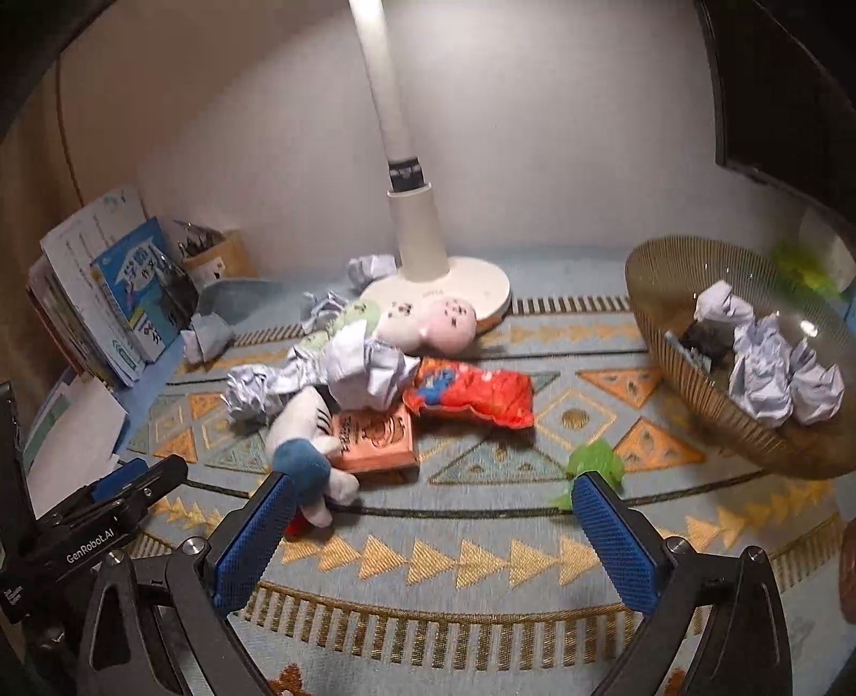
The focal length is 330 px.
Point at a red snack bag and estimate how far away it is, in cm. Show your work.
Position in the image: (497, 397)
Endpoints: (413, 384), (531, 402)
Span in pixels = sqrt((531 - 413)^2 + (402 - 384)^2) = 119 px
Physical span ≈ 8.2 cm
Depth = focal length * physical span / span in pixels = 330 * 8.2 / 119 = 22.7 cm
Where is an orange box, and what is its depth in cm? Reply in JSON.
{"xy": [375, 440], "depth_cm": 20.2}
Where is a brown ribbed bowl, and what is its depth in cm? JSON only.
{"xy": [667, 271], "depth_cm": 24.1}
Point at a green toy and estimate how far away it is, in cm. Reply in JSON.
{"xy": [598, 458], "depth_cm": 16.2}
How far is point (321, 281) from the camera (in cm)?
43.6
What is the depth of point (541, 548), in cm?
15.4
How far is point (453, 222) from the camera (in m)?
0.373
